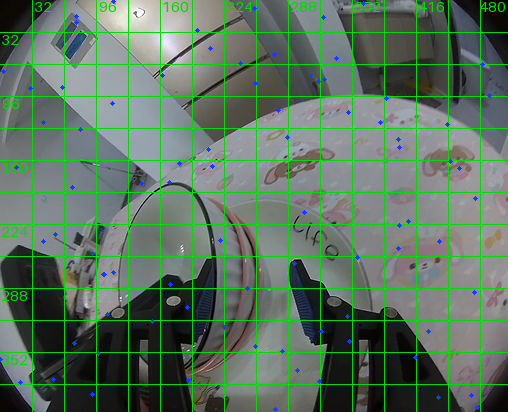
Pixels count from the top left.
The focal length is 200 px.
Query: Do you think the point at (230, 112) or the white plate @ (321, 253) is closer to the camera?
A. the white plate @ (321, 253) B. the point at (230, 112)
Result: A.
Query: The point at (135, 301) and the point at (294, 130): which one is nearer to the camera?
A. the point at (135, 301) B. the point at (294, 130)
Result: A.
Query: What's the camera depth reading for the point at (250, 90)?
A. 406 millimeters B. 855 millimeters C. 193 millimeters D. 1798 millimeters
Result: B.
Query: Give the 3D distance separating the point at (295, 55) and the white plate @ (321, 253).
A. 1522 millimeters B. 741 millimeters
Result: A.
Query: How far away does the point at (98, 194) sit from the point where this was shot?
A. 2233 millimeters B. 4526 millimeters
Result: A.
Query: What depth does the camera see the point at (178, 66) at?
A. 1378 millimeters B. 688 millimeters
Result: B.
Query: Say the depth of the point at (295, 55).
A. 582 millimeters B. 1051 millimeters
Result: B.
